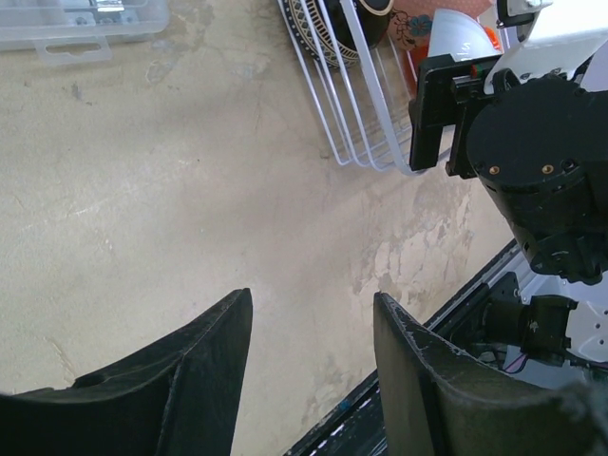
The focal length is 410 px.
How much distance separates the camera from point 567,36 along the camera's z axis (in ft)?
0.695

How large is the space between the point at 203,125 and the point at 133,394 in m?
0.325

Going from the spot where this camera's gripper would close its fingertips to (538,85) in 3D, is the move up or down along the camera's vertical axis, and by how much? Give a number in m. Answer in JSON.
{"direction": "up", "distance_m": 0.092}

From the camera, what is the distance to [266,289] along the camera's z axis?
1.307 feet

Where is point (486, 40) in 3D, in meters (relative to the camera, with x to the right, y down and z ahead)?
(0.165, -0.169, 0.357)

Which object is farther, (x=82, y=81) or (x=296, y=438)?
(x=296, y=438)

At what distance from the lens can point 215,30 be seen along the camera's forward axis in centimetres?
36.6

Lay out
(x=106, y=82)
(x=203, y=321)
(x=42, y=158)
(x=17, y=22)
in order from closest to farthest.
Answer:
(x=203, y=321) < (x=17, y=22) < (x=42, y=158) < (x=106, y=82)

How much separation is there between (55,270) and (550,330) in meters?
0.536

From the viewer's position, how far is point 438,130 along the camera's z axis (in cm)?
30.4

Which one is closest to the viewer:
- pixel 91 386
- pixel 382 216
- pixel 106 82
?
pixel 91 386

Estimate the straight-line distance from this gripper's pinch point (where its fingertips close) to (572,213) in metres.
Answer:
0.140

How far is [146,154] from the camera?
0.334m

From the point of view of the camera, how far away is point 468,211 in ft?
1.962

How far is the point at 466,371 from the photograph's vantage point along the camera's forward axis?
7.4cm

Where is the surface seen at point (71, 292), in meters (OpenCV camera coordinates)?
(-0.167, 0.046, 0.305)

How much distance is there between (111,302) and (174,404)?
0.274 meters

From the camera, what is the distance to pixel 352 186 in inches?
18.13

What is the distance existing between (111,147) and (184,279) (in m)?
0.118

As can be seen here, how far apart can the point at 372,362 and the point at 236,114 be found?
31.8 centimetres

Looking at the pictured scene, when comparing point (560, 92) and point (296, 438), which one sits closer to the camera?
point (560, 92)

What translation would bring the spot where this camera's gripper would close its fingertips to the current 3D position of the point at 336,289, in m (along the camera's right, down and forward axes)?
(0.033, 0.042, 0.301)

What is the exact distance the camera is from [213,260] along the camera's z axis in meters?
0.366

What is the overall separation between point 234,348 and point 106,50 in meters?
0.287

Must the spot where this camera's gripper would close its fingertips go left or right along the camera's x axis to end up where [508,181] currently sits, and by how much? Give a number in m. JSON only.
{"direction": "right", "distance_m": 0.087}

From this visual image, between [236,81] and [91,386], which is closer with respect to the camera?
[91,386]

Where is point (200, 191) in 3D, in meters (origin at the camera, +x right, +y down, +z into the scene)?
(-0.088, -0.031, 0.360)
